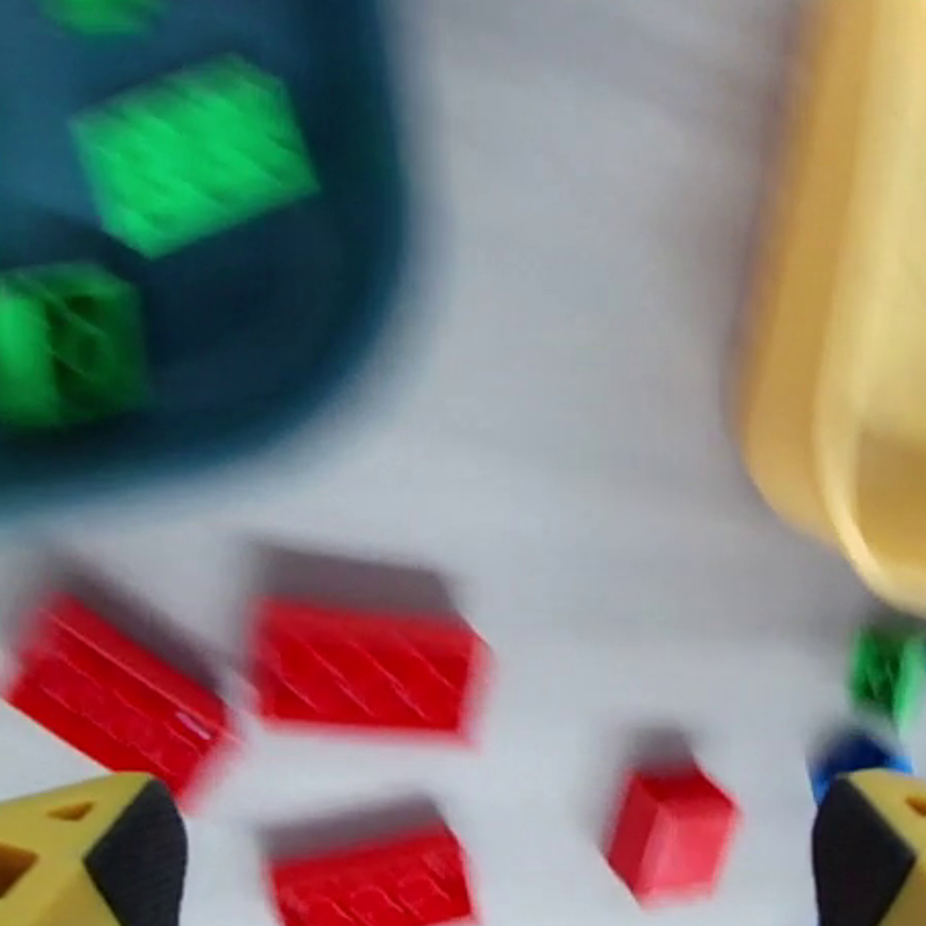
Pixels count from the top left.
- A person stands across from the camera looking straight at it. To that person, is the blue lego near [857, 752] on the right or left side of the small green lego near [60, 330]?
= left
- Would you agree or disagree with calling it a mistake to say the small green lego near [60, 330] is left of the gripper from the camera's view?
= disagree
- Would a small move of the gripper to the camera's left take it farther from the blue lego near [857, 752]?
= yes
